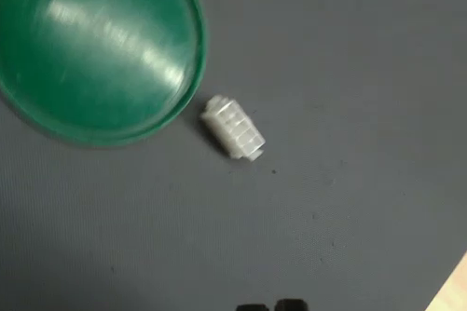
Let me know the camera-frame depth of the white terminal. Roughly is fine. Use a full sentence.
The white terminal has a depth from the camera of 23 cm.
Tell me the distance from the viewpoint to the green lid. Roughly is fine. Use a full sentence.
In this image, the depth of the green lid is roughly 23 cm.
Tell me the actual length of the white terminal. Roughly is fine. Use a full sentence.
At its longest, the white terminal measures roughly 3 cm.
